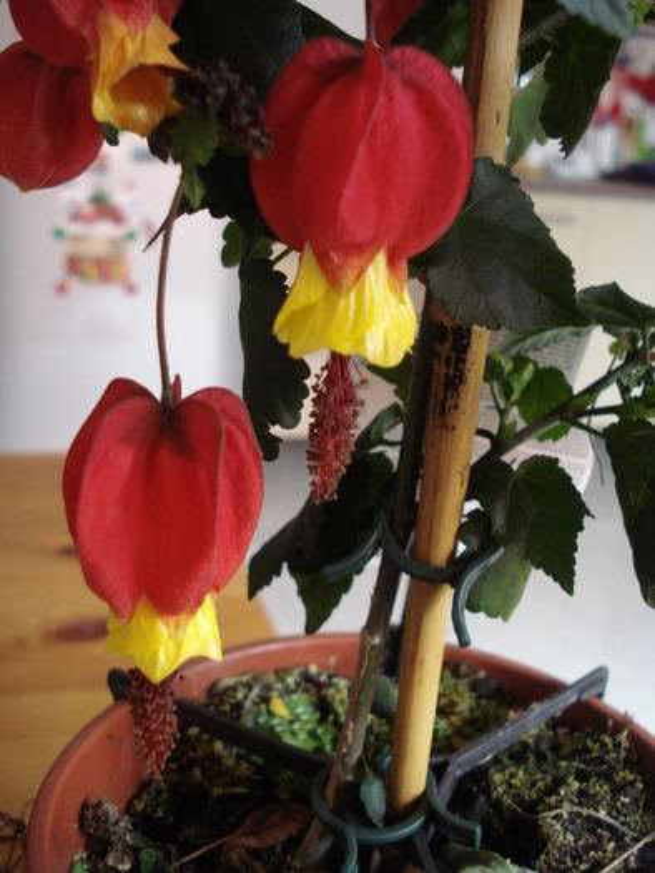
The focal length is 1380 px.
Give the depth of the drooping flower at (x=361, y=188) relative to the camera.
about 0.220 m

depth from camera for the plant stem at (x=381, y=586)
about 0.327 m

Quick one: depth of the green leaf at (x=268, y=358)?
about 0.269 m

Is the spot at (x=92, y=483) nearer the camera than the green plant support ring at (x=393, y=830) is? Answer yes or no.
yes

The spot at (x=180, y=632) or the spot at (x=396, y=499), which one's closer?
the spot at (x=180, y=632)

